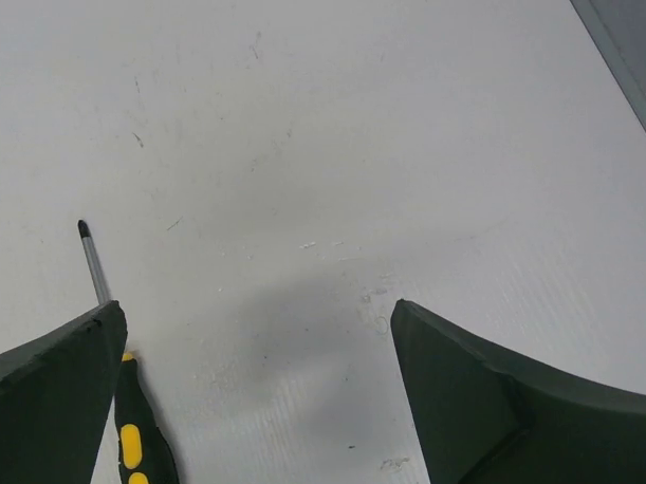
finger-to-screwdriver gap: 15 centimetres
